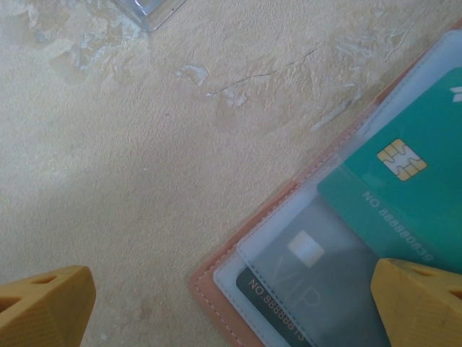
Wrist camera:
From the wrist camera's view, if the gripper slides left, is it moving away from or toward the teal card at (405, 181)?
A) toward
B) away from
B
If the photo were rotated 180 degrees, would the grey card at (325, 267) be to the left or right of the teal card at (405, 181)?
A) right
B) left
A
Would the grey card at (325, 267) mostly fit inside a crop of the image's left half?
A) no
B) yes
A
